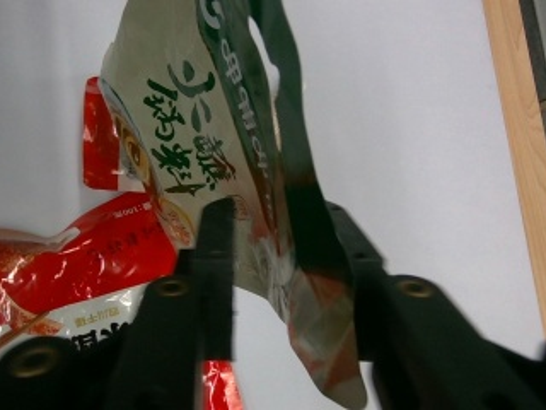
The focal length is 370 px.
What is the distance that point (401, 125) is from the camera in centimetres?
35.1

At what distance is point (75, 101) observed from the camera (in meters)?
0.246

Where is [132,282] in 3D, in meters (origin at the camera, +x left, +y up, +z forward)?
(0.090, -0.050, 0.230)

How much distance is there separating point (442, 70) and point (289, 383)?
1.061 ft

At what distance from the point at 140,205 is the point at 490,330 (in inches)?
12.90

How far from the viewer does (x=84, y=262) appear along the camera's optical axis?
21.3 cm

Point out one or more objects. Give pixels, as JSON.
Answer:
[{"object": "pouch", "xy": [219, 128]}]

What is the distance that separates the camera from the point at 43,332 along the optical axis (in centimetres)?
20.7

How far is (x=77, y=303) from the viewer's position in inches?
8.46

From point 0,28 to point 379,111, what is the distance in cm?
30.4

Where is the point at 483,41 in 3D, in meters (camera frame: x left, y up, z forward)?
(-0.219, 0.171, 0.407)

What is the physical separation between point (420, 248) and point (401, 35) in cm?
20.4

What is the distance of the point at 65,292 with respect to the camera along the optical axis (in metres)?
0.210

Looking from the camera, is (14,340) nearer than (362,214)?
Yes

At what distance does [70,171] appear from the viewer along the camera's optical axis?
9.42 inches

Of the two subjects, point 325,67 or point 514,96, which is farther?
point 514,96

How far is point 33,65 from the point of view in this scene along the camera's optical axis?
0.784 ft

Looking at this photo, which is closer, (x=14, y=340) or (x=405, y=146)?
(x=14, y=340)
